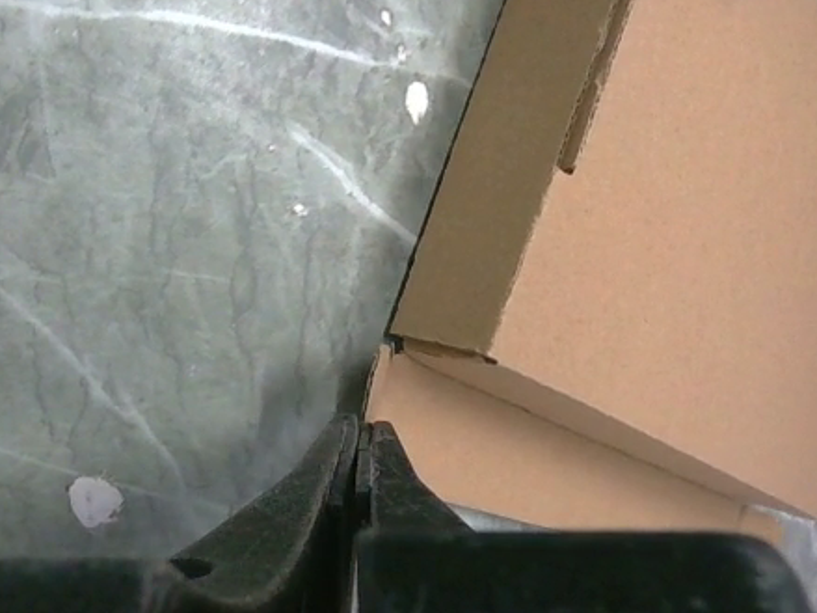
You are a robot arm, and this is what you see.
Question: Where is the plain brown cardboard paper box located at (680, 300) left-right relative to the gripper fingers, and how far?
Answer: Just about 7.3 cm right.

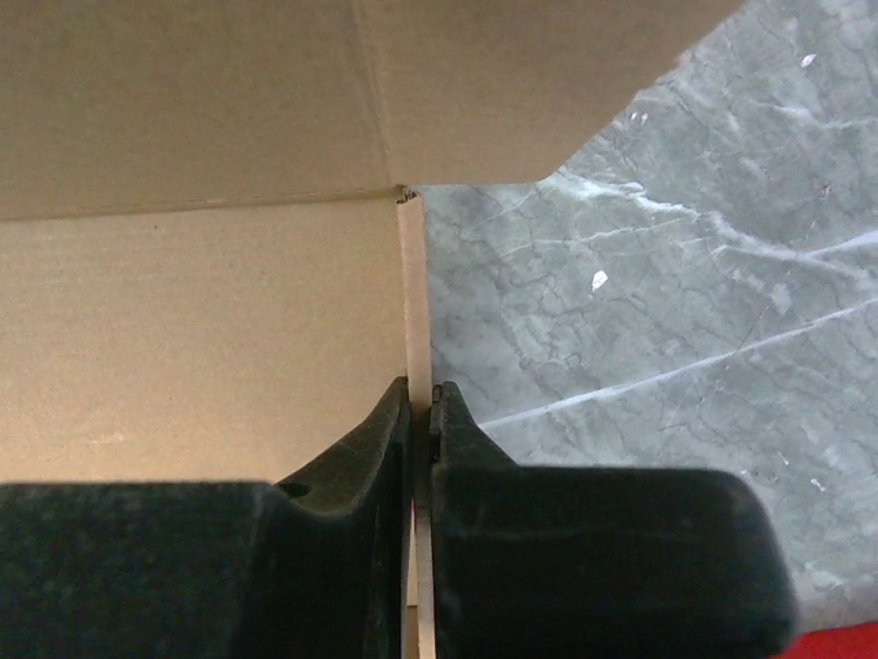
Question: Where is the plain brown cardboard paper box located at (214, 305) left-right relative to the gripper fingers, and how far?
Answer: Just about 5.9 cm left.

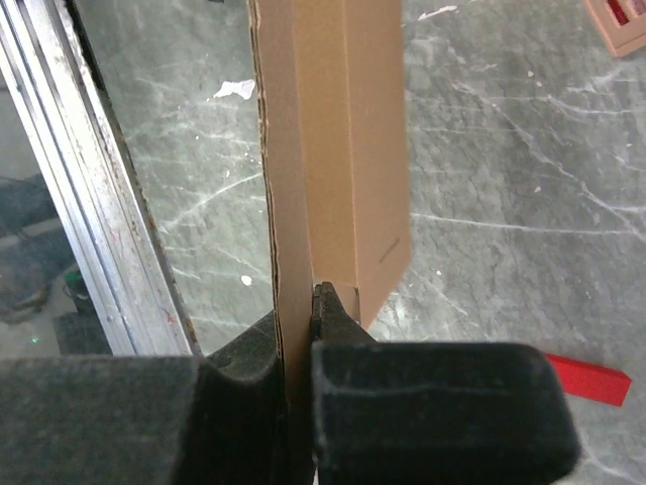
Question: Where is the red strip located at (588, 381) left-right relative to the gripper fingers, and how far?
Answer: Just about 22.8 cm right.

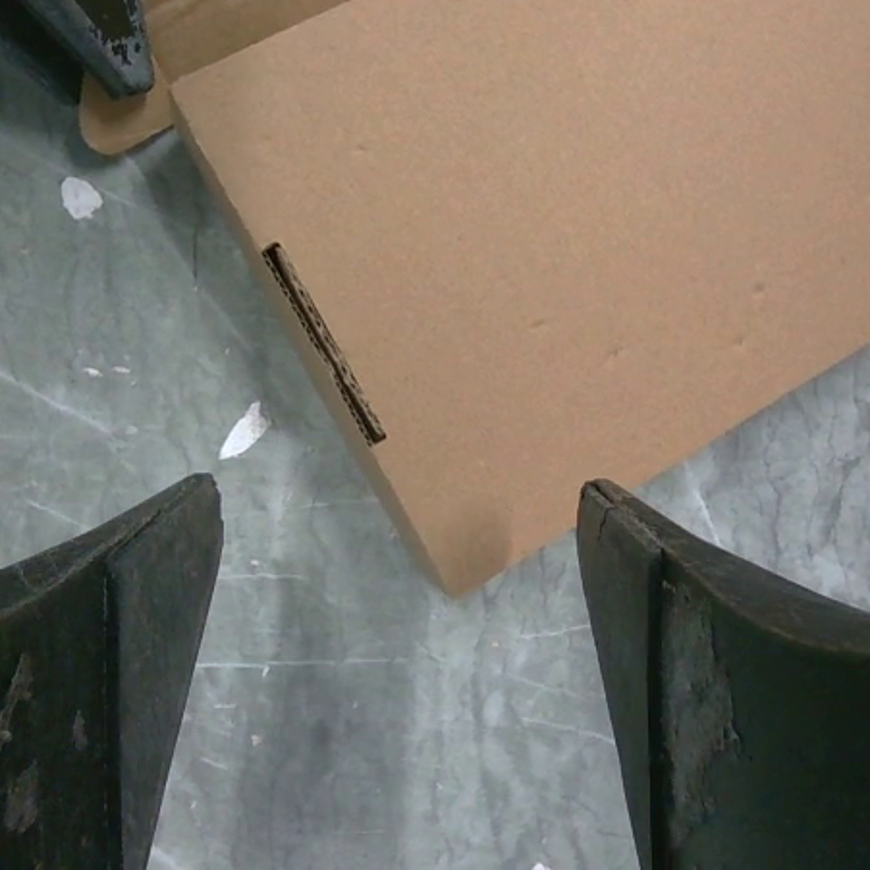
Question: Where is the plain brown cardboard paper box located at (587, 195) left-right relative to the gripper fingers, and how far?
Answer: Just about 4.0 cm right.

